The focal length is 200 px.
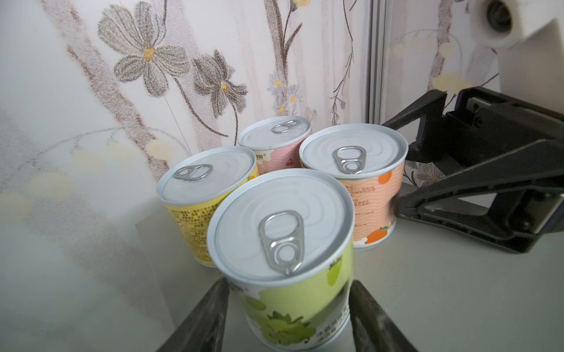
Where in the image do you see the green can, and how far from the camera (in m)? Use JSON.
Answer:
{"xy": [283, 225], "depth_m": 0.091}

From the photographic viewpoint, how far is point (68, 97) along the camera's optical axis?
22.4 cm

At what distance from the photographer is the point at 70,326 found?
0.276 metres

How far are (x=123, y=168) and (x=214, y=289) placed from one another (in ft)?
0.930

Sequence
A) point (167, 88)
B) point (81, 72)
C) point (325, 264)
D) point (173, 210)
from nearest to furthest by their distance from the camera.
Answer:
1. point (325, 264)
2. point (173, 210)
3. point (81, 72)
4. point (167, 88)

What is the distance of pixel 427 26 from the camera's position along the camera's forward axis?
0.512m

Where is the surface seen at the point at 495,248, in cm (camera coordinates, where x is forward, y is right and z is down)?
(12.7, 13.4, 4.6)

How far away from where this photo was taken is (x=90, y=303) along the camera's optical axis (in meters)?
0.285

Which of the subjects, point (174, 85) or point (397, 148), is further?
point (174, 85)

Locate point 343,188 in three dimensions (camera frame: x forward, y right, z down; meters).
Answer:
(0.102, 0.029, 0.007)

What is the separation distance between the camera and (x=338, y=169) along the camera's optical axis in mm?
125

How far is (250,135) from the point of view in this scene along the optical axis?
19.7 cm

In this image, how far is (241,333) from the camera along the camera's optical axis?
0.116 metres

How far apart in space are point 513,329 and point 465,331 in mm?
21

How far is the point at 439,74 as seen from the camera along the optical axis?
539 millimetres

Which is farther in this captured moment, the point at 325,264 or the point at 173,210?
the point at 173,210

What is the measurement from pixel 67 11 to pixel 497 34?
383 millimetres

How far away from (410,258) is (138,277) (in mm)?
393
